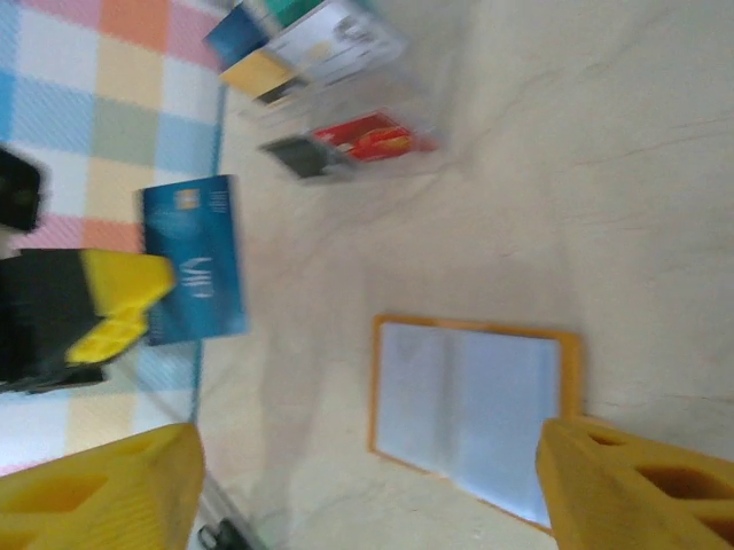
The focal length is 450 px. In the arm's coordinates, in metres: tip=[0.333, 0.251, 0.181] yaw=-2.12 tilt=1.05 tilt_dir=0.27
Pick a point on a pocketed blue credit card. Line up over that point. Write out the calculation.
Pocketed blue credit card: pixel (187, 217)
Where the gripper would land: (672, 395)
Offset right in the image ≈ -0.159 m
Offset up in the image ≈ 0.091 m
Image right, in the arm's axes = (cos(yaw), sin(yaw)) = (cos(-2.12), sin(-2.12)) = (-0.522, -0.853)
Image up, in the arm's axes = (-sin(yaw), cos(yaw)) = (0.853, -0.522)
Move = offset right × image right + offset up × image up = -0.159 × (-0.522, -0.853) + 0.091 × (0.853, -0.522) = (0.161, 0.088) m
New position = tip + move = (0.333, 0.251) + (0.161, 0.088) = (0.494, 0.339) m
Length of the move = √(0.161² + 0.088²) = 0.183 m
Lined up before the move (within 0.02 m)? 0.183 ≥ 0.02, so no
